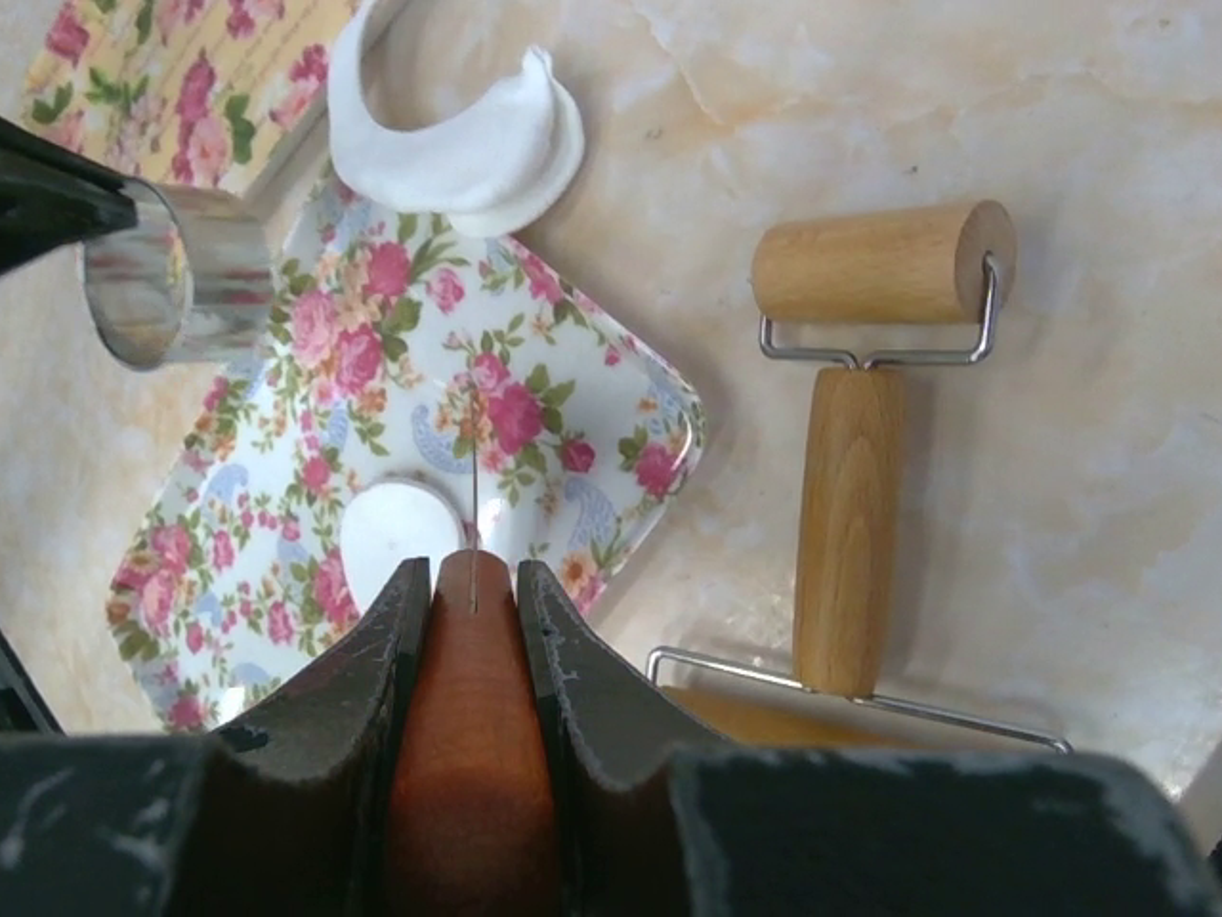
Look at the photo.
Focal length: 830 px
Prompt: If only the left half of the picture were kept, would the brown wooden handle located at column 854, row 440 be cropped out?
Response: Yes

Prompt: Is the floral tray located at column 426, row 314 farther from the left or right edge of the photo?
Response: Right

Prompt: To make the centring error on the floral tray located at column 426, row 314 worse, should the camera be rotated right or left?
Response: Right

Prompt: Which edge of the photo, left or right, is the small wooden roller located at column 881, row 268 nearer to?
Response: Right

